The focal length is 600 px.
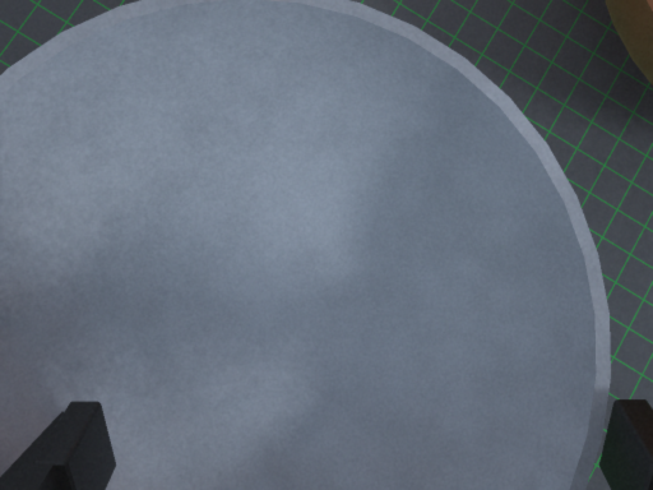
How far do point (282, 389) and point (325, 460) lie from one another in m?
0.020

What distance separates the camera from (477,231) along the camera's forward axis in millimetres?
139

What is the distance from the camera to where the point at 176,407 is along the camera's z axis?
0.468 feet

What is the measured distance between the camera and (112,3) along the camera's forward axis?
156mm

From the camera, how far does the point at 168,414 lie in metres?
0.142

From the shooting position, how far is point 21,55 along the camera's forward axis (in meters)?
0.153

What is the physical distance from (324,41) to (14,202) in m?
0.075

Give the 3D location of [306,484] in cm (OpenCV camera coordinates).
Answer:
(-0.5, 5.7, 14.2)

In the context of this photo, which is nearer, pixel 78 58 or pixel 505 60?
pixel 78 58

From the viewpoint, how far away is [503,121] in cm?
12.2

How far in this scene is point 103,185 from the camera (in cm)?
13.9

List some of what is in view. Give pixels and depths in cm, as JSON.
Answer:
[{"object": "bowl", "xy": [292, 257], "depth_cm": 14.9}]

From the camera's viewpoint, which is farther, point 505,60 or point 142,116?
point 505,60

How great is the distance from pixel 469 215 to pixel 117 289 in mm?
86

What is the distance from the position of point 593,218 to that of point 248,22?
10.3cm

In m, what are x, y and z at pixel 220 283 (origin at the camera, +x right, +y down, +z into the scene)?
(-0.026, 0.010, 0.147)

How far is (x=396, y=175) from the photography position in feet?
0.475
